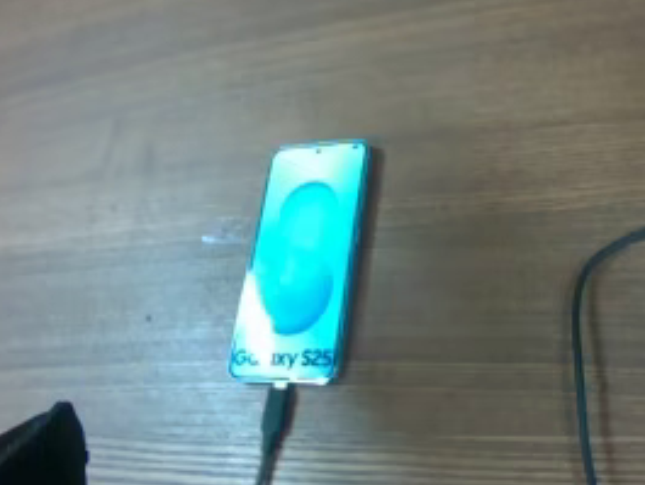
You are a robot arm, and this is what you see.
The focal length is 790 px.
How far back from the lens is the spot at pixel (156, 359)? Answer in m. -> About 0.507 m
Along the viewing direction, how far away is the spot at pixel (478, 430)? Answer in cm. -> About 39.4 cm
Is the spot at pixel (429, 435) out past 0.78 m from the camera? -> No
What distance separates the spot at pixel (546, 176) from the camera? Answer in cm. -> About 42.5 cm
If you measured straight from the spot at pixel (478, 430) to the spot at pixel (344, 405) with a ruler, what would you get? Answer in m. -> About 0.077 m
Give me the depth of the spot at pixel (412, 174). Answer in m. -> About 0.469 m
